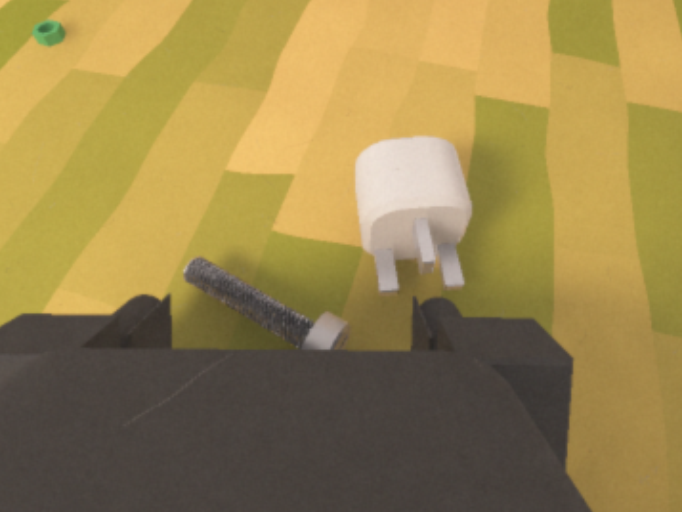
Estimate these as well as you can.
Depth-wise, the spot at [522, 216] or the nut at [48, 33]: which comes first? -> The spot at [522, 216]
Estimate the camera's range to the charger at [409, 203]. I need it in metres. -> Roughly 0.147 metres
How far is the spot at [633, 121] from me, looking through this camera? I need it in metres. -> Roughly 0.209 metres
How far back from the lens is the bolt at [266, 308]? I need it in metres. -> Roughly 0.160 metres
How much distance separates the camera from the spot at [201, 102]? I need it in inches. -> Roughly 8.7 inches
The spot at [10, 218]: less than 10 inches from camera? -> Yes
